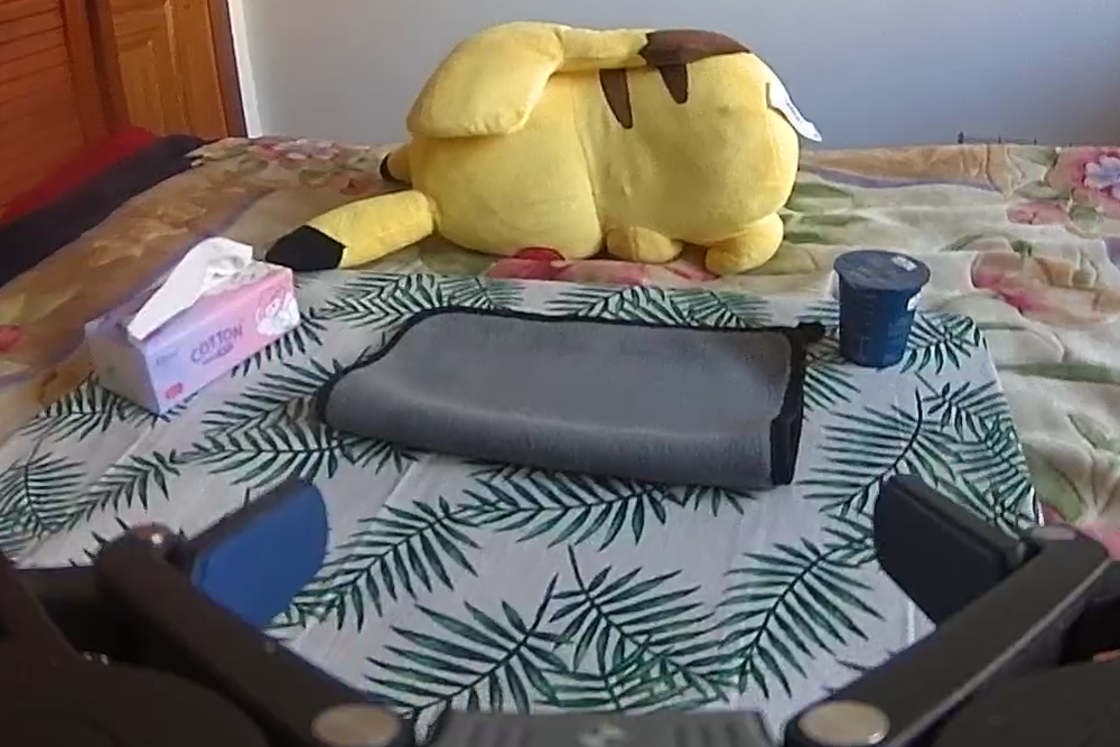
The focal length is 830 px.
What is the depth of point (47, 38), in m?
0.857
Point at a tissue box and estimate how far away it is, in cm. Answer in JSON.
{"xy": [236, 319], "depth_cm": 57.2}
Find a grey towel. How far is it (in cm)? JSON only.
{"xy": [634, 401], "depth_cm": 50.6}
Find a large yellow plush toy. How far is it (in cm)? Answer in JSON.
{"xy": [634, 142], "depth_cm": 75.1}
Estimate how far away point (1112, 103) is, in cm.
149.0
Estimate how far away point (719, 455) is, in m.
0.441
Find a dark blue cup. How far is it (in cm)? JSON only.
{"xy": [877, 285], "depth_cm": 52.9}
